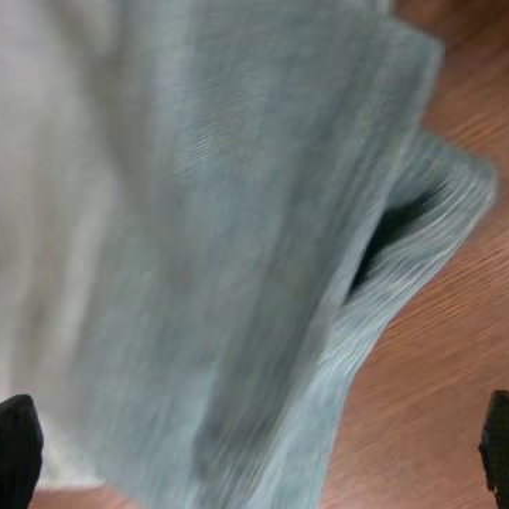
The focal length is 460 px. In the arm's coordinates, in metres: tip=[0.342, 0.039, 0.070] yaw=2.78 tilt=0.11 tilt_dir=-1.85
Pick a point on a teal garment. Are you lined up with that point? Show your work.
Teal garment: at (143, 205)
Spot straight below the gripper: (264, 338)
Gap right in the image ≈ -0.032 m
Gap up in the image ≈ 0.035 m
Image right, in the arm's axes = (cos(yaw), sin(yaw)) = (cos(2.78), sin(2.78)) = (-0.935, 0.354)
Image up, in the arm's axes = (-sin(yaw), cos(yaw)) = (-0.354, -0.935)
Move = gap right × image right + gap up × image up = -0.032 × (-0.935, 0.354) + 0.035 × (-0.354, -0.935) = (0.018, -0.044) m
Target = tip + move = (0.342, 0.039) + (0.018, -0.044) = (0.360, -0.005) m
Distance to move = √(0.018² + (-0.044)²) = 0.048 m
Lined up (within 0.02 m)? 0.048 ≥ 0.02, so no
